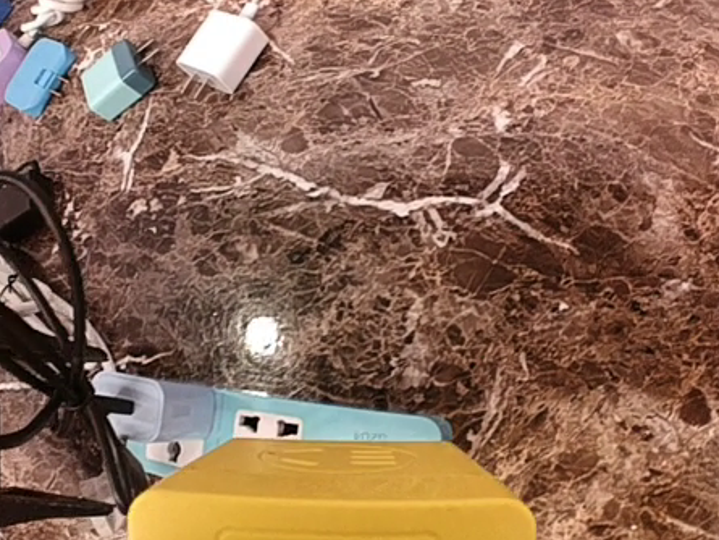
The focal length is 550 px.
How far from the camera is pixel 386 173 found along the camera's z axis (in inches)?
11.23

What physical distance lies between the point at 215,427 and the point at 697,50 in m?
0.318

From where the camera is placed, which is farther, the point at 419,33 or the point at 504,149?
the point at 419,33

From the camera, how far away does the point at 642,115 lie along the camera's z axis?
9.91 inches

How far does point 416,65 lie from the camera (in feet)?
0.970

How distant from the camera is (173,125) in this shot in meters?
0.339

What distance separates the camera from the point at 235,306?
29.3 centimetres

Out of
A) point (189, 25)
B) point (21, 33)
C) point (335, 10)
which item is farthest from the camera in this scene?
point (21, 33)

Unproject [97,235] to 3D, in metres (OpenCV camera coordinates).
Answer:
(-0.172, -0.024, 0.336)

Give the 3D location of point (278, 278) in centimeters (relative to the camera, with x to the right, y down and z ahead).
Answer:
(-4.2, 0.5, 28.9)

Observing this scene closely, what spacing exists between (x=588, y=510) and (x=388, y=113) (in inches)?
8.76

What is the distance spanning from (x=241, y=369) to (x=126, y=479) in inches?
3.44

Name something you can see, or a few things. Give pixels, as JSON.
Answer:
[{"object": "strip", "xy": [311, 429]}]

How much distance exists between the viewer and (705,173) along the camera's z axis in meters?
0.236

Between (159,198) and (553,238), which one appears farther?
(159,198)

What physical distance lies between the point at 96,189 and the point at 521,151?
27.3 centimetres

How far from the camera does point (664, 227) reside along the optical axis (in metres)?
0.237

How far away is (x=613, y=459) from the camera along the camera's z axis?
220 mm
